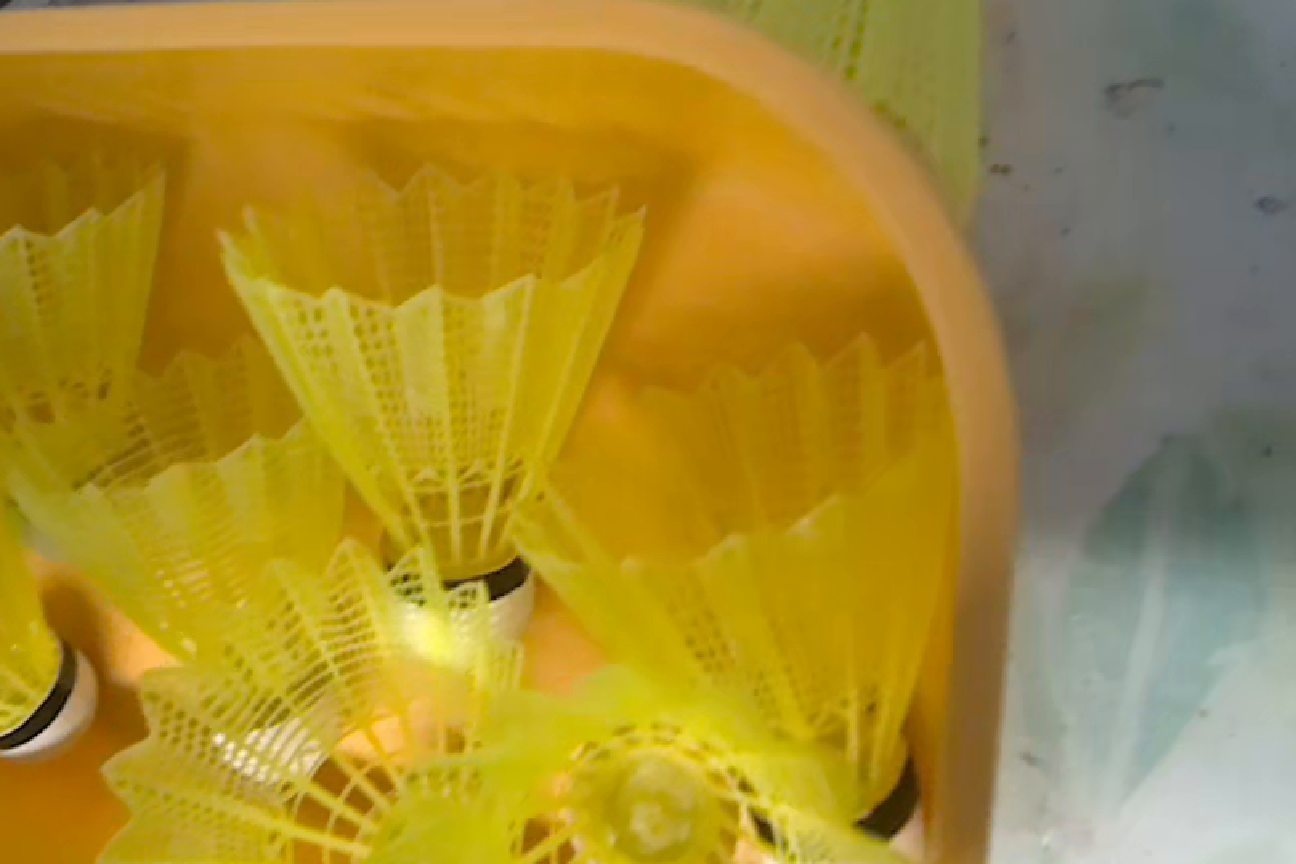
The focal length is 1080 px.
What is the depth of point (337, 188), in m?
0.212
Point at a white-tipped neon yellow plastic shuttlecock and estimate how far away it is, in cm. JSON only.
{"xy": [260, 787], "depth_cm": 18.2}
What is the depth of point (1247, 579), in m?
0.157
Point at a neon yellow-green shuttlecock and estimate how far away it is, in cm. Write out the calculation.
Pixel: (432, 298)
Opposite edges: (227, 268), (578, 404)
Apparent size = √((578 - 227)² + (404 - 268)²) = 376 px
Real size ≈ 5.7 cm
Distance = focal length · real size / apparent size = 1080 · 5.7 / 376 = 16.4 cm
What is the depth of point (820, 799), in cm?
13.5
